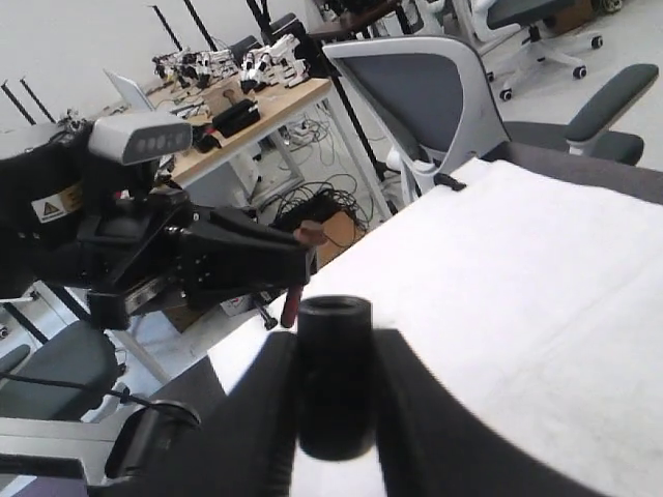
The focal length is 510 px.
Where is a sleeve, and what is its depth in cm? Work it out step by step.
Location: (335, 398)
Edge pixels: (336, 295), (336, 461)
Span in the image = 461 − 295 = 166 px
Physical span ≈ 3.5 cm
Depth = focal length × physical span ÷ span in the image = 510 × 3.5 ÷ 166 = 10.8 cm
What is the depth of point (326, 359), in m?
0.108
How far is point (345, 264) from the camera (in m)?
0.868
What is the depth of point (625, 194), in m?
0.696
